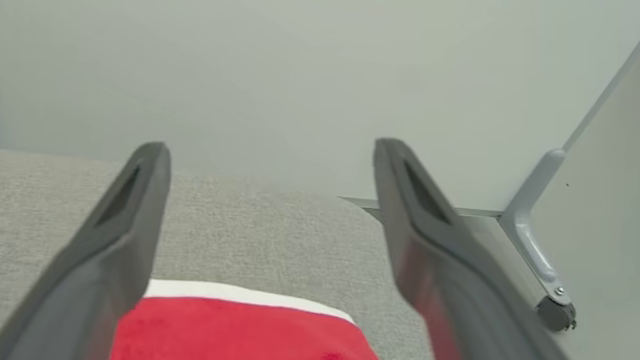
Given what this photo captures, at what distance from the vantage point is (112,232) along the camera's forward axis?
84mm

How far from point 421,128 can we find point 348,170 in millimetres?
127

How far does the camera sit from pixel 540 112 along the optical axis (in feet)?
2.85

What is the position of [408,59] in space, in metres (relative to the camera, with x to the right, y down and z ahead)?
(0.121, -0.166, 0.715)

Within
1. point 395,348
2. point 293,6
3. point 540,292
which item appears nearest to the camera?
point 395,348

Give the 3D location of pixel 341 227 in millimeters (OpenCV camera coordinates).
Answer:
(15, 35, 401)

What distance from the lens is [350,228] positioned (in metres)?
0.41

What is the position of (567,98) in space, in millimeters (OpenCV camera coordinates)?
(389, -132, 861)

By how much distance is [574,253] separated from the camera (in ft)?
4.14

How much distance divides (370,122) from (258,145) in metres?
0.17

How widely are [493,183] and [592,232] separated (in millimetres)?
539

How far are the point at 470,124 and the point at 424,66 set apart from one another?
0.15 meters

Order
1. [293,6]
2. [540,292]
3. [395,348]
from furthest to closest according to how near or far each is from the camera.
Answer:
1. [540,292]
2. [293,6]
3. [395,348]

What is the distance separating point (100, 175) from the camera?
0.34 meters

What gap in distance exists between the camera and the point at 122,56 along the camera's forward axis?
1.925 feet

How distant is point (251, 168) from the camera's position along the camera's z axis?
76.3cm

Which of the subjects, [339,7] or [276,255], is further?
[339,7]

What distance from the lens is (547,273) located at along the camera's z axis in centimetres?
98.7

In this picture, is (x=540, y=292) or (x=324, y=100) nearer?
(x=324, y=100)

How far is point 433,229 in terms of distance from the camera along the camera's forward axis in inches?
3.55

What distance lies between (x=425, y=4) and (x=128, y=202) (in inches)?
25.18

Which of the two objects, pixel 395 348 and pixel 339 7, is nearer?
pixel 395 348

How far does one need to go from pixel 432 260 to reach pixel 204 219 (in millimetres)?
279
